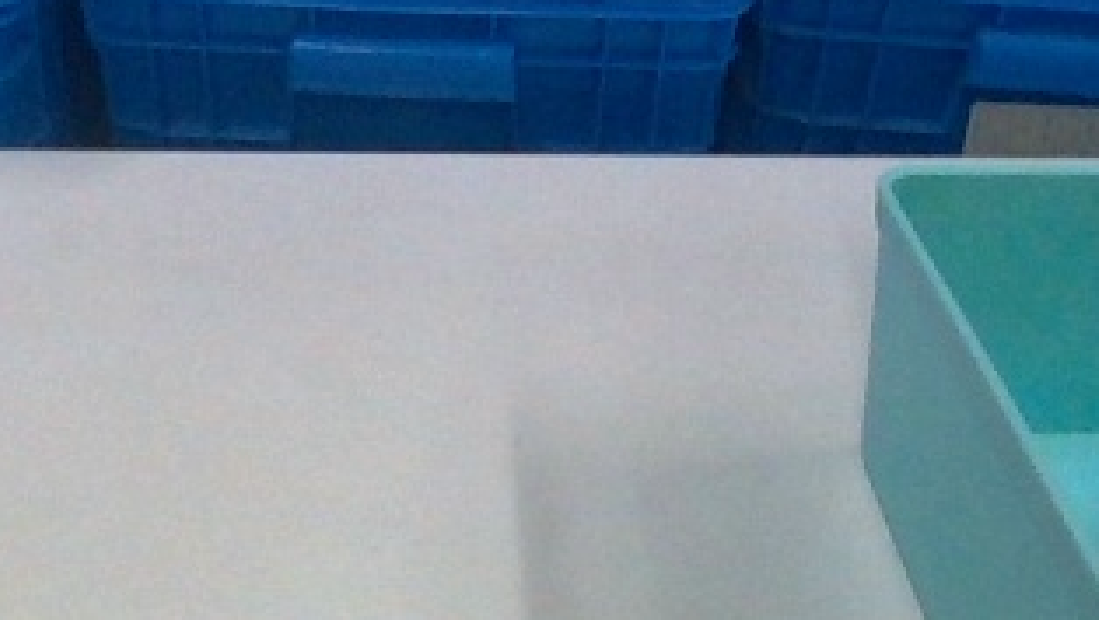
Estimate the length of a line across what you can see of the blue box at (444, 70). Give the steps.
True span ~ 29.2 cm
Edge pixels: (104, 59), (723, 79)
Apparent span = sqrt((723 - 104)**2 + (79 - 59)**2) = 619 px
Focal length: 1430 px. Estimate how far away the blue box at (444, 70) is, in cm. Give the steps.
Distance from the camera = focal length * true span / apparent span = 1430 * 29.2 / 619 = 67.5 cm
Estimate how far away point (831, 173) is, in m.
0.617
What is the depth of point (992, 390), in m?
0.334
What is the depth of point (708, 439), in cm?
47.1
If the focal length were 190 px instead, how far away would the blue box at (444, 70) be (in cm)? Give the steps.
Distance from the camera = focal length * true span / apparent span = 190 * 29.2 / 619 = 9.0 cm
